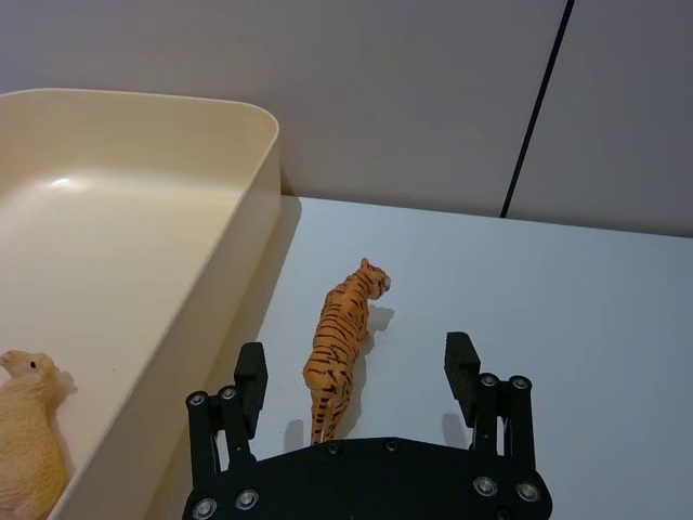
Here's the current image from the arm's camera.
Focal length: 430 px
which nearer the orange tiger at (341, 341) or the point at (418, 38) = The orange tiger at (341, 341).
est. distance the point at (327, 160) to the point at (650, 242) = 28 cm.
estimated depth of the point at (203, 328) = 22 cm.
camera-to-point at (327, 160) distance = 37 cm.
